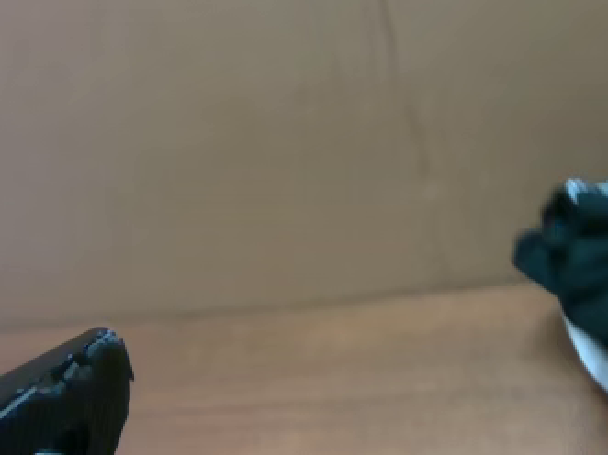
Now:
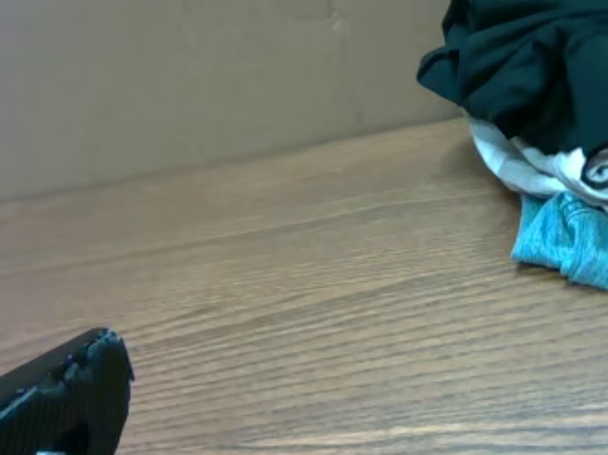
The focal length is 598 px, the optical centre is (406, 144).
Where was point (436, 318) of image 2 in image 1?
out of view
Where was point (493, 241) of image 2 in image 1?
[589, 449]
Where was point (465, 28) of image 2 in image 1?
[567, 226]
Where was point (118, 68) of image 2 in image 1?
[221, 214]
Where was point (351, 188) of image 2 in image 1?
[438, 357]
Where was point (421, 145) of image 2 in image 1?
[508, 312]
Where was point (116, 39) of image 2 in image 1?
[223, 188]
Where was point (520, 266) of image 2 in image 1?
out of view
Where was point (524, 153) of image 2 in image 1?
out of view
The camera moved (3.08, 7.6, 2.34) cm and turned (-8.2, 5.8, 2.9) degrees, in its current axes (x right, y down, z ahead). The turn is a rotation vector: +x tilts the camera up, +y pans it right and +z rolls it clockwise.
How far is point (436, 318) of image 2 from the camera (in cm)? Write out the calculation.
In image 1: out of view, so can't triangulate
Depth ≈ 37.2 cm
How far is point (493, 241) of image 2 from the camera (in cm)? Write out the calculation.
In image 1: (589, 449)
Lens distortion: small
Without the rotation = (589, 449) rotated by (8.2, -5.8, -2.9) degrees = (528, 335)
Parallax in y = 335 - 241 = 94 px
Pixels from centre = 335 - 144 = 191 px
Depth = (focal length * move down - pixels from centre * move ahead) / parallax = (598 * 7.6 - 191 * 2.34) / 94 = (4544.8 - 446.94) / 94 = 4097.86 / 94 = 43.6 cm
